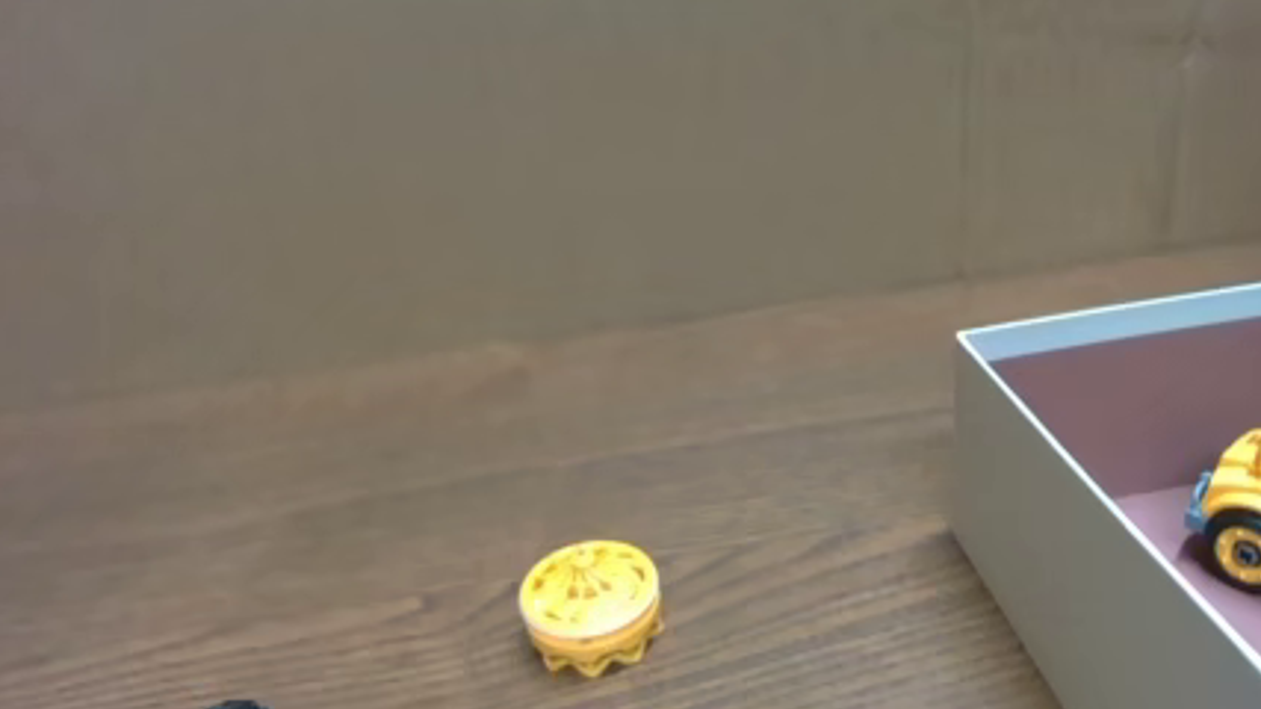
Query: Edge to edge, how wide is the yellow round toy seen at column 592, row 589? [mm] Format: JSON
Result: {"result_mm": 49}
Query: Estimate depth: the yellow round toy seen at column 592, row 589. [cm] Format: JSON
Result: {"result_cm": 34.8}
